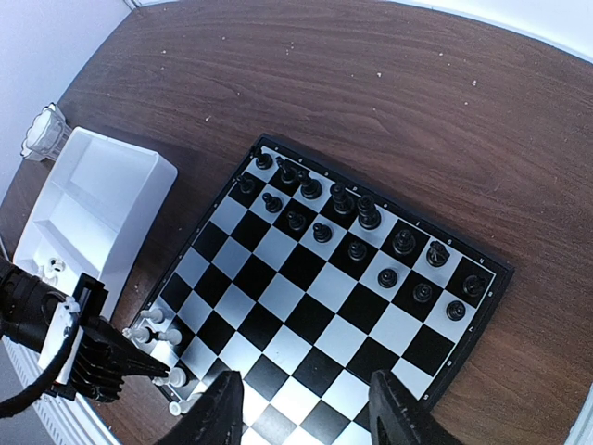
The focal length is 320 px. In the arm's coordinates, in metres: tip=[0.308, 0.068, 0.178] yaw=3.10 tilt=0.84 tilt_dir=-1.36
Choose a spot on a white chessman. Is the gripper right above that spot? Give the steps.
White chessman: at (178, 377)
Where the gripper would land: (357, 360)
Gap right in the image ~ -0.165 m
Gap up in the image ~ -0.023 m
Image right, in the arm's axes = (cos(yaw), sin(yaw)) = (cos(3.10), sin(3.10)) = (-0.999, 0.042)
Image up, in the arm's axes = (-sin(yaw), cos(yaw)) = (-0.042, -0.999)
Move = gap right * image right + gap up * image up = -0.165 * (-0.999, 0.042) + (-0.023) * (-0.042, -0.999) = (0.166, 0.016) m
Target = tip + move = (0.308, 0.068) + (0.166, 0.016) = (0.474, 0.084) m
Distance to move = sqrt(0.166**2 + 0.016**2) = 0.167 m
Lined up (within 0.02 m)? 0.167 >= 0.02, so no
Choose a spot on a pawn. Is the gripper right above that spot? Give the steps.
Pawn: at (272, 201)
Where the gripper would land: (357, 360)
Gap right in the image ~ -0.069 m
Gap up in the image ~ 0.143 m
Image right, in the arm's axes = (cos(yaw), sin(yaw)) = (cos(3.10), sin(3.10)) = (-0.999, 0.042)
Image up, in the arm's axes = (-sin(yaw), cos(yaw)) = (-0.042, -0.999)
Move = gap right * image right + gap up * image up = -0.069 * (-0.999, 0.042) + 0.143 * (-0.042, -0.999) = (0.063, -0.146) m
Target = tip + move = (0.308, 0.068) + (0.063, -0.146) = (0.371, -0.078) m
Distance to move = sqrt(0.063**2 + (-0.146)**2) = 0.159 m
Lined up (within 0.02 m)? 0.159 >= 0.02, so no
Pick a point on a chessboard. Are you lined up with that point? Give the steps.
Chessboard: at (309, 283)
Where the gripper would land: (357, 360)
Gap right in the image ~ -0.037 m
Gap up in the image ~ 0.067 m
Image right, in the arm's axes = (cos(yaw), sin(yaw)) = (cos(3.10), sin(3.10)) = (-0.999, 0.042)
Image up, in the arm's axes = (-sin(yaw), cos(yaw)) = (-0.042, -0.999)
Move = gap right * image right + gap up * image up = -0.037 * (-0.999, 0.042) + 0.067 * (-0.042, -0.999) = (0.034, -0.068) m
Target = tip + move = (0.308, 0.068) + (0.034, -0.068) = (0.342, 0.000) m
Distance to move = sqrt(0.034**2 + (-0.068)**2) = 0.076 m
Lined up (within 0.02 m)? 0.076 >= 0.02, so no
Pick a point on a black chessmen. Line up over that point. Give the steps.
Black chessmen: at (369, 217)
Where the gripper would land: (357, 360)
Gap right in the image ~ 0.017 m
Gap up in the image ~ 0.115 m
Image right, in the arm's axes = (cos(yaw), sin(yaw)) = (cos(3.10), sin(3.10)) = (-0.999, 0.042)
Image up, in the arm's axes = (-sin(yaw), cos(yaw)) = (-0.042, -0.999)
Move = gap right * image right + gap up * image up = 0.017 * (-0.999, 0.042) + 0.115 * (-0.042, -0.999) = (-0.022, -0.114) m
Target = tip + move = (0.308, 0.068) + (-0.022, -0.114) = (0.286, -0.046) m
Distance to move = sqrt((-0.022)**2 + (-0.114)**2) = 0.116 m
Already lined up (within 0.02 m)? 0.116 >= 0.02, so no
